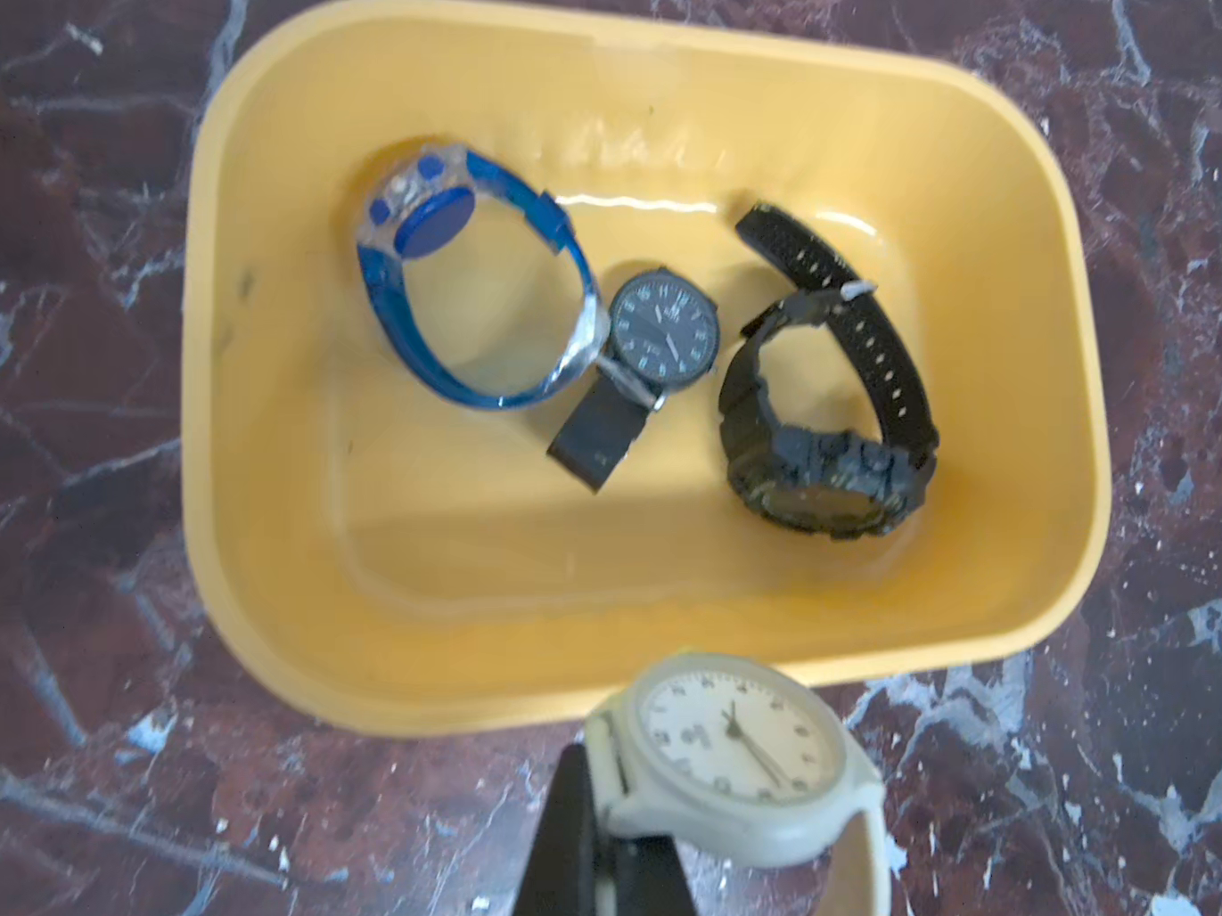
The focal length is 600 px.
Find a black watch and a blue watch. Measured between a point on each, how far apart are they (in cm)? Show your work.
Black watch: at (843, 484), depth ≈ 17.8 cm
Blue watch: at (421, 206), depth ≈ 17.5 cm
Difference in the image plane ≈ 14.6 cm
Depth difference = 17.8 − 17.5 = 0.3 cm
Total distance = √(difference in the image plane² + depth difference²) = √(14.6² + 0.3²) = 14.6 cm
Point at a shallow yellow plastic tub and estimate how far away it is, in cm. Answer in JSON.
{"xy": [427, 588], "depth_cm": 19.0}
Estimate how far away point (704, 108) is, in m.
0.185
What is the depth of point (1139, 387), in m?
0.272
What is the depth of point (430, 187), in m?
0.174
